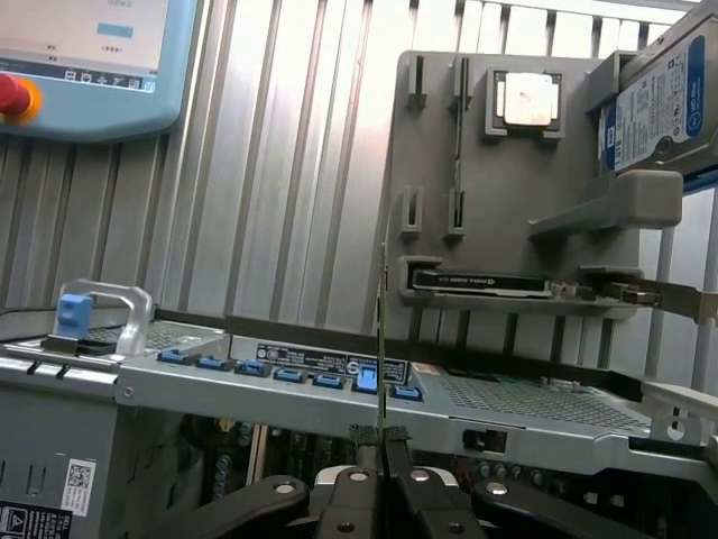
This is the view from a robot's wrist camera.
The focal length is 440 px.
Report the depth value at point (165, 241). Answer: Its depth is about 37.9 cm.
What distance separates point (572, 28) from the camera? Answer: Close to 37.9 cm.
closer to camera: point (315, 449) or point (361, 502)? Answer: Point (361, 502), by the look of it.
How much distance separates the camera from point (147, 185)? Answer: Close to 38.1 cm.
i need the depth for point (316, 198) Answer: It's roughly 37.9 cm from the lens.
